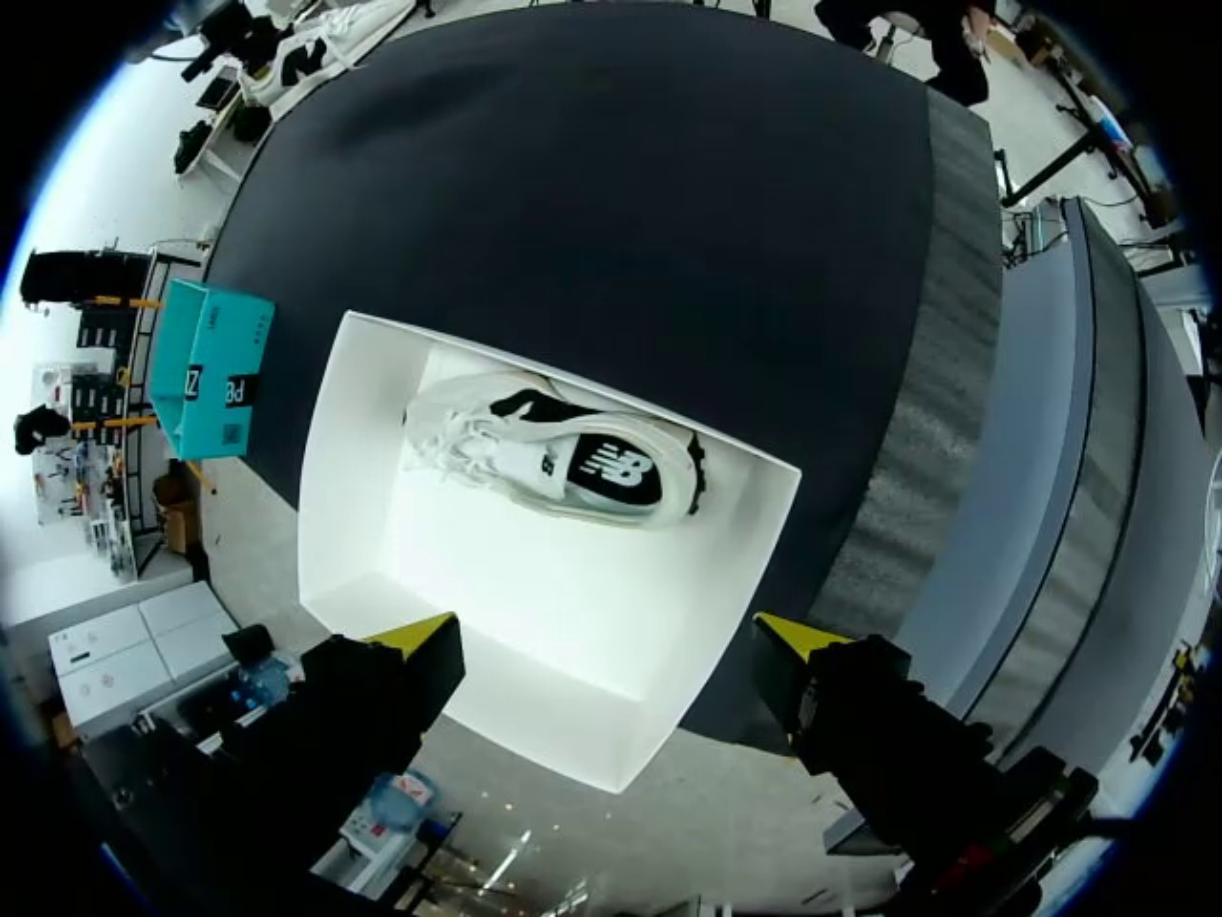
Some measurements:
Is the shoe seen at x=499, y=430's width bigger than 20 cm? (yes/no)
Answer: no
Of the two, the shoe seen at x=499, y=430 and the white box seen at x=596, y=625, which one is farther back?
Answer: the white box
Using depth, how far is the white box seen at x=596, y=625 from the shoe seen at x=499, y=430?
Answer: 8.9 in
